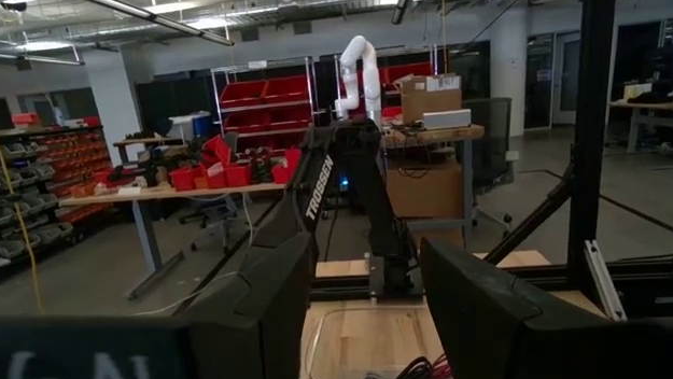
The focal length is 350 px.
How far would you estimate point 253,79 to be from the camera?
4819 millimetres

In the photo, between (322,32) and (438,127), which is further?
(322,32)

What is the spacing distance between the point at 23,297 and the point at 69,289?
33.3 centimetres

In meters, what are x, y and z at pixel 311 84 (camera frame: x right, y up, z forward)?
(-0.319, 1.354, 4.515)

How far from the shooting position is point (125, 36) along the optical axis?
4.965 meters

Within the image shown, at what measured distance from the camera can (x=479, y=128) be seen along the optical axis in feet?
7.175

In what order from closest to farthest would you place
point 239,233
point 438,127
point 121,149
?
1. point 438,127
2. point 239,233
3. point 121,149

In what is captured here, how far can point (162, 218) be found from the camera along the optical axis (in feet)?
14.955

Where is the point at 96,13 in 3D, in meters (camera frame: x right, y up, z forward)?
(-2.995, 2.195, 4.355)

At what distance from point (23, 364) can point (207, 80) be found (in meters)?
5.418

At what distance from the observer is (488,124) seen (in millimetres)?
2944

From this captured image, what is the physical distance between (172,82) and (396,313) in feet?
16.968

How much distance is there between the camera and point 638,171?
418.5 cm

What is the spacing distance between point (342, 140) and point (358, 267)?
0.462 m

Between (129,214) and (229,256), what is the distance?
2456 mm

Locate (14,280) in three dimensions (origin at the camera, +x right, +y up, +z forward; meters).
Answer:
(-2.977, -0.842, 3.218)

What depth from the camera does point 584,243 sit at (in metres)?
0.668

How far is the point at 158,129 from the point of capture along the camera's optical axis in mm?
4899

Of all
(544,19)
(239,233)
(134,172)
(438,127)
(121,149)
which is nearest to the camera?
(438,127)

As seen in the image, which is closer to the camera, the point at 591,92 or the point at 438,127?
the point at 591,92

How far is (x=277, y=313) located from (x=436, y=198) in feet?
7.767

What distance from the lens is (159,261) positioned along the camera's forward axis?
120.08 inches

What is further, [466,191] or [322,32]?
[322,32]
